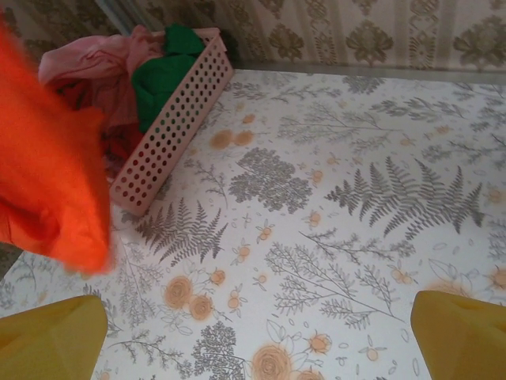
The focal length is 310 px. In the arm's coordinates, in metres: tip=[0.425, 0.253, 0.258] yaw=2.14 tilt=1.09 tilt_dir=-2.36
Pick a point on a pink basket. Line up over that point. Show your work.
Pink basket: at (146, 169)
Going straight down, the gripper lands at: (357, 368)
Offset right in the picture ≈ -0.245 m
Offset up in the picture ≈ 0.261 m
Picture right, in the arm's axes = (cos(yaw), sin(yaw)) = (cos(2.14), sin(2.14)) = (-0.539, 0.842)
Picture up, in the arm's axes = (-sin(yaw), cos(yaw)) = (-0.842, -0.539)
Move = offset right * picture right + offset up * picture up = -0.245 * (-0.539, 0.842) + 0.261 * (-0.842, -0.539) = (-0.088, -0.347) m
New position = tip + move = (0.425, 0.253) + (-0.088, -0.347) = (0.337, -0.094) m
Length of the move = sqrt((-0.088)^2 + (-0.347)^2) = 0.358 m
Already lined up (within 0.02 m)? 0.358 >= 0.02, so no
